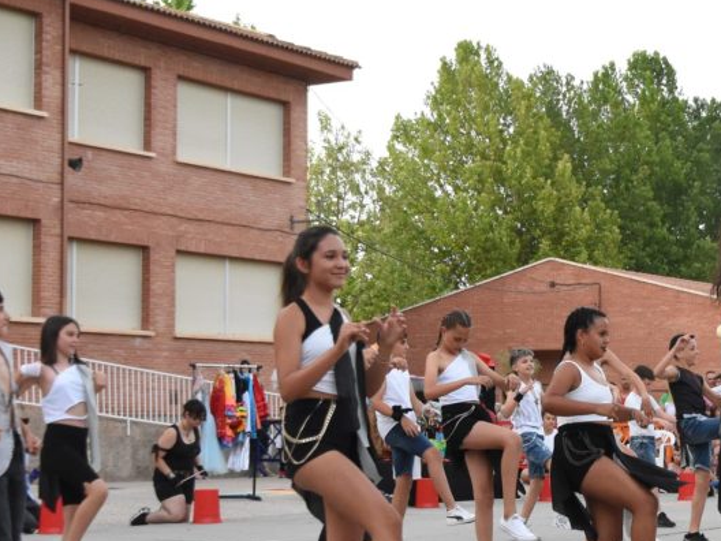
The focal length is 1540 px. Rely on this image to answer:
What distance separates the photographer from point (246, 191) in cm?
3082

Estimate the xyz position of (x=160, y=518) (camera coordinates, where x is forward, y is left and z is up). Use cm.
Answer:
(1566, 199, -249)

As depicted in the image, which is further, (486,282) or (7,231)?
(486,282)

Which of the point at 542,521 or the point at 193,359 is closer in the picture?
the point at 542,521

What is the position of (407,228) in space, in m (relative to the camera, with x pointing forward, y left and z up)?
(51.74, -1.59, 1.39)

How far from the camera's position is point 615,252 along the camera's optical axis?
5202 centimetres

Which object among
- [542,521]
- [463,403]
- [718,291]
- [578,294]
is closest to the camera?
[718,291]

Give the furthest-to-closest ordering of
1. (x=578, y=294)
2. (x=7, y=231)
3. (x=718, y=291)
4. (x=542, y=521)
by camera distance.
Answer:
(x=578, y=294)
(x=7, y=231)
(x=542, y=521)
(x=718, y=291)

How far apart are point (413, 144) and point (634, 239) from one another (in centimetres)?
1058

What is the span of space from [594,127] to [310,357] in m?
53.1

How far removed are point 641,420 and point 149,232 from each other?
19.5 m

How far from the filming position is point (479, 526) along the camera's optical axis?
9.52m

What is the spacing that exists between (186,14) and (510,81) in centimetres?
2357

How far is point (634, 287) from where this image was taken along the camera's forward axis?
4530cm

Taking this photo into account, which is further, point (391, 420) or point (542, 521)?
point (542, 521)

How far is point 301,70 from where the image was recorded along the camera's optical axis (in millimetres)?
31594

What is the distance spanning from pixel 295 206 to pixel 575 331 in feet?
76.4

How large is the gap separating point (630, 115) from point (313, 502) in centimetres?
5206

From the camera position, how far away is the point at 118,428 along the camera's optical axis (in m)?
25.0

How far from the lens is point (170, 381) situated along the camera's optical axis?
88.3ft

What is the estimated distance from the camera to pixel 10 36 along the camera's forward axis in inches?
1048

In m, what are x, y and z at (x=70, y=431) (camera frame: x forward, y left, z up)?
(9.97, 1.82, -1.02)

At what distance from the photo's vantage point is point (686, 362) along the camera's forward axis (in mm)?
11812
